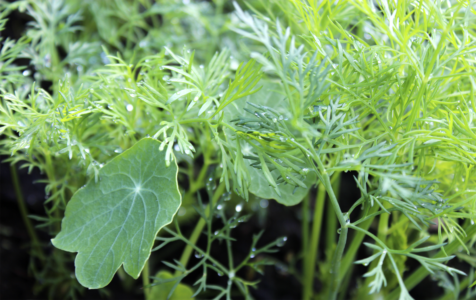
Input: I want to know how far the small green leaflet at x=119, y=214 is from the camera.
Output: 13.3 centimetres
Input: Work out how much farther the green stem at x=25, y=212 lies from the camera than pixel x=100, y=247 does.
Output: 5.6 centimetres
Input: Please tell me the depth of pixel x=152, y=196 as seen from the camera.
Output: 13.0 centimetres
Input: Tell me how far into the scene pixel x=401, y=98 sits, measured from the camera.
Output: 12.4 centimetres
Input: Estimate the camera's range to pixel x=112, y=181.
Output: 13.6 centimetres
